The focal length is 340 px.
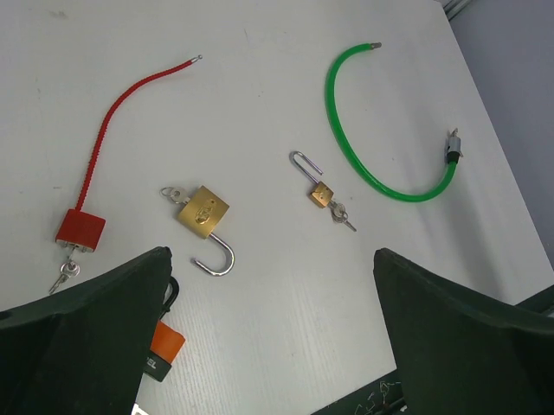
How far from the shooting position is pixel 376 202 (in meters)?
0.51

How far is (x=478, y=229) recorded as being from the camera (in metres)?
0.61

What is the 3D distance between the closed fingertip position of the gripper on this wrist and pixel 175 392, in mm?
245

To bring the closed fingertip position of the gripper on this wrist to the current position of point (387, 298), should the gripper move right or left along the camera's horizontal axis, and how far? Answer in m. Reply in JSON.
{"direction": "right", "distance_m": 0.047}

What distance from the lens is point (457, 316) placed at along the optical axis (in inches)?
3.22

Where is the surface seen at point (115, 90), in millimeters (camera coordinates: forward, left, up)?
(376, 184, 138)

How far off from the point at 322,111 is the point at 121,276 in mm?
462

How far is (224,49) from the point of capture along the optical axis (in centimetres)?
46.6

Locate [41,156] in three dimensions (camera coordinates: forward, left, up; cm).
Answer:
(32.3, 23.0, 5.4)

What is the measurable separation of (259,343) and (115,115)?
297 mm

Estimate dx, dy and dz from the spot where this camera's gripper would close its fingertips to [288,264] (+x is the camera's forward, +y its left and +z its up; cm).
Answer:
(26.3, -1.6, -4.6)

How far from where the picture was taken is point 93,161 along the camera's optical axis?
13.35 inches

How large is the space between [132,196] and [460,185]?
22.39 inches

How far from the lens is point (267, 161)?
443mm

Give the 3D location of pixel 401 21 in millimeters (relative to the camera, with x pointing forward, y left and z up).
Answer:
(711, -261, 409)

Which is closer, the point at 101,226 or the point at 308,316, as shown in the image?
the point at 101,226

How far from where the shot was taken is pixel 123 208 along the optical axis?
34.3cm

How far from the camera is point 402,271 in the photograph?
0.12 m

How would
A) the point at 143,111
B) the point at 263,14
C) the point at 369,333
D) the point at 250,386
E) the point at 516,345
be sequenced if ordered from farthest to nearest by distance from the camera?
the point at 263,14, the point at 369,333, the point at 143,111, the point at 250,386, the point at 516,345

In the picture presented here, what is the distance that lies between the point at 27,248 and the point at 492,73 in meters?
0.96

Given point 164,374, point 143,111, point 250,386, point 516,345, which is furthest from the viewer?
point 143,111

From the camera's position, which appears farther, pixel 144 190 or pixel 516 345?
pixel 144 190

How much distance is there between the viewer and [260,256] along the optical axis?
0.40m

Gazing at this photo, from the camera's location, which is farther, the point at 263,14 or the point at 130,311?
the point at 263,14

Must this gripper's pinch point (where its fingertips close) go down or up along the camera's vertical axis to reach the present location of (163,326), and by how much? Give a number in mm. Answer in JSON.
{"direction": "down", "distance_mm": 87}

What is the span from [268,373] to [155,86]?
35.6 cm

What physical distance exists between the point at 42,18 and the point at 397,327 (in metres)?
0.46
